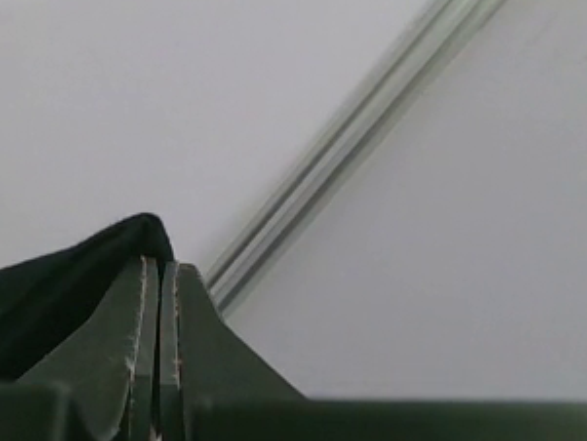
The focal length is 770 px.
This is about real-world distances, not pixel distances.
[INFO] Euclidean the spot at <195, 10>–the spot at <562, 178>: 0.29 metres.
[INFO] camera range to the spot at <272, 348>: 0.65 metres.
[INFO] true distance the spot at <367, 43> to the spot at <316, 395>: 0.29 metres.
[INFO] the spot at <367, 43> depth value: 0.65 metres.
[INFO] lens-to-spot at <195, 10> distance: 0.57 metres.
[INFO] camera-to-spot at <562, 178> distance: 0.56 metres.
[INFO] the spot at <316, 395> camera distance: 0.61 metres.
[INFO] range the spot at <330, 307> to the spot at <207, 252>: 0.12 metres.
